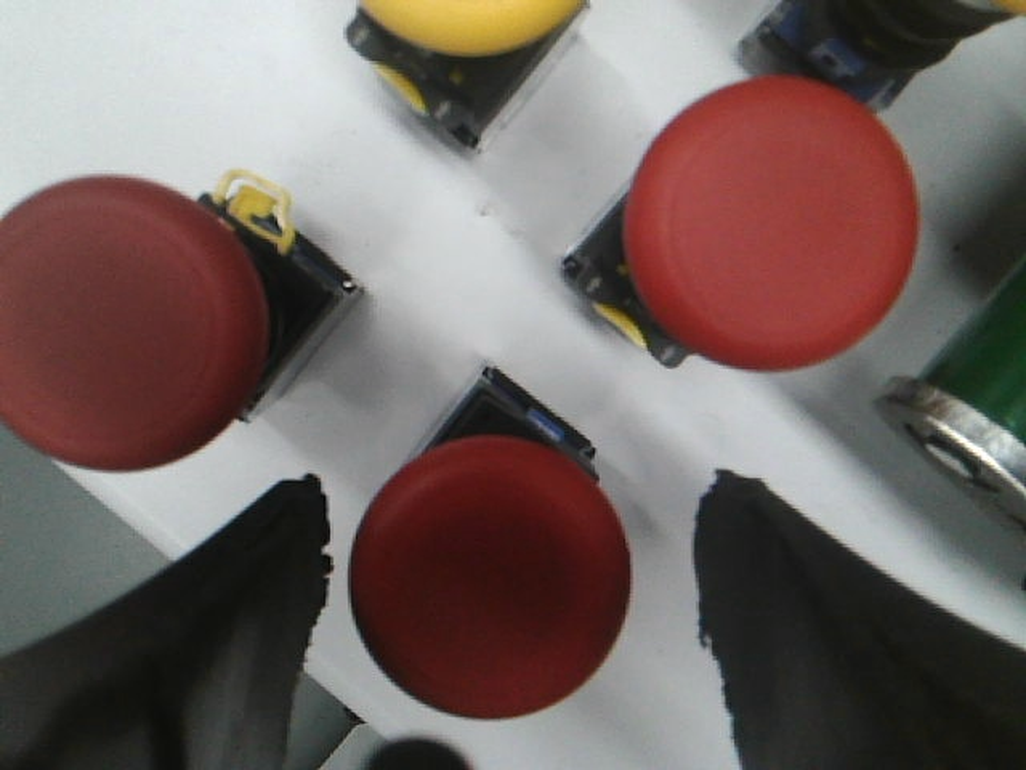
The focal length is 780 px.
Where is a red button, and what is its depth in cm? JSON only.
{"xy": [771, 217], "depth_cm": 10.2}
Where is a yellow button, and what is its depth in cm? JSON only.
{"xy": [457, 28], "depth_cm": 10.0}
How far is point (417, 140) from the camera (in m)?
0.175
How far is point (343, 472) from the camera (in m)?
0.179
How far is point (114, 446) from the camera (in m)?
0.102
